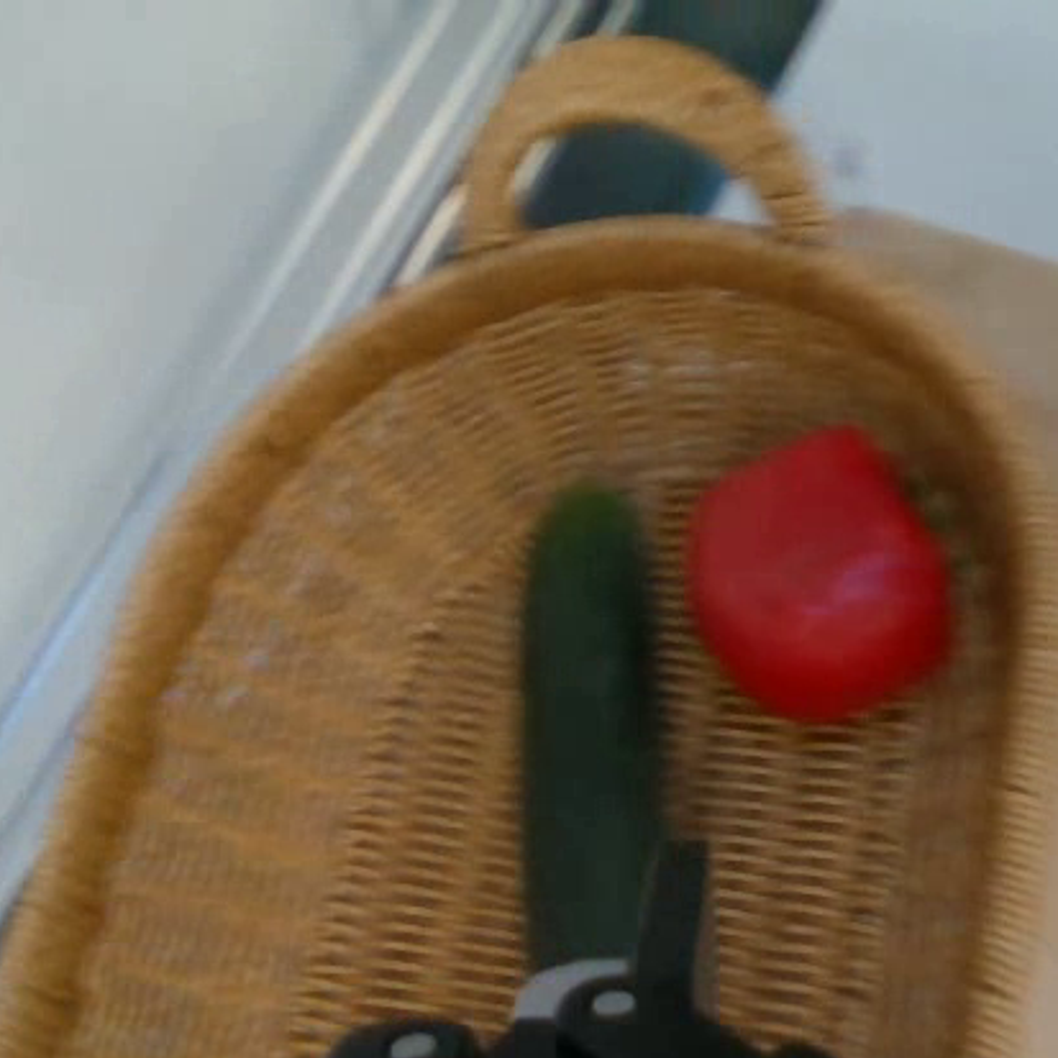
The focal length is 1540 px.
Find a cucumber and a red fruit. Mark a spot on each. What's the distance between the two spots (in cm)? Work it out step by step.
Cucumber: at (587, 721), depth ≈ 40.9 cm
Red fruit: at (818, 572), depth ≈ 38.2 cm
Offset across the image ≈ 7.1 cm
Depth offset = 40.9 − 38.2 = 2.7 cm
Distance = √(offset across the image² + depth offset²) = √(7.1² + 2.7²) = 7.6 cm
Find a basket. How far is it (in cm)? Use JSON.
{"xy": [277, 513], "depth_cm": 45.7}
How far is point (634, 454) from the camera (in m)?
0.470
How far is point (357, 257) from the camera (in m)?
0.597
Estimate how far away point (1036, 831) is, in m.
0.342
